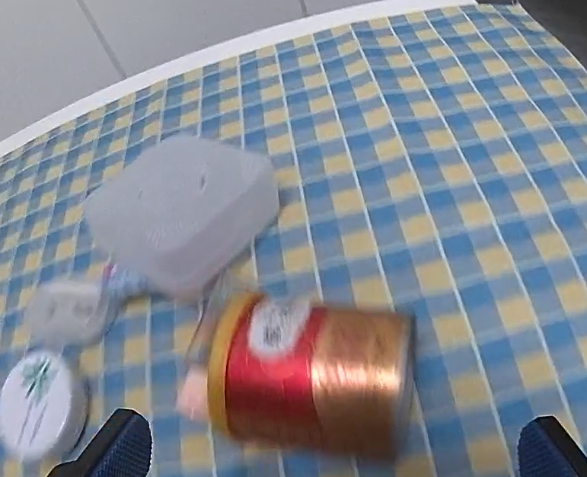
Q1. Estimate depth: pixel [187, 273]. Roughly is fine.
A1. 0.21m.

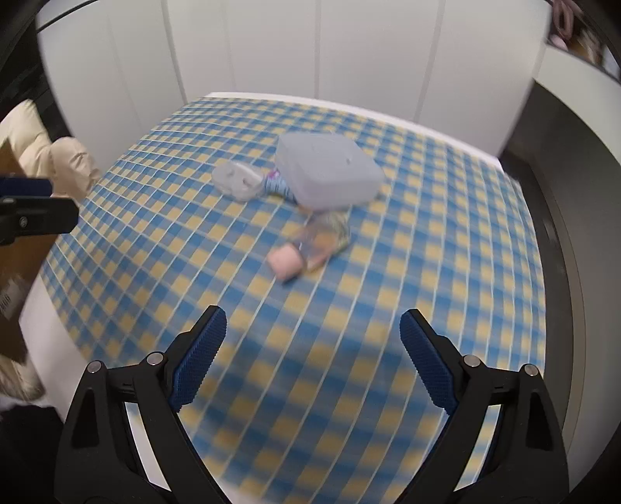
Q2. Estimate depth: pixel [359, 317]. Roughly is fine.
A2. 0.15m.

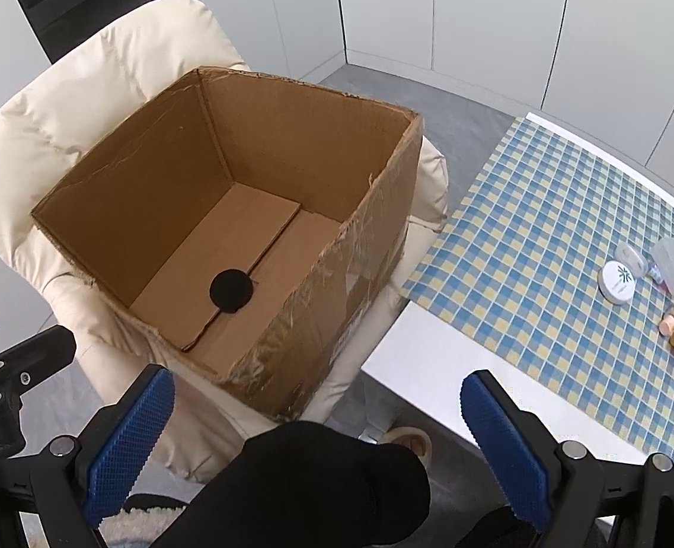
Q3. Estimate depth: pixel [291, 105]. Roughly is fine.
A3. 0.37m.

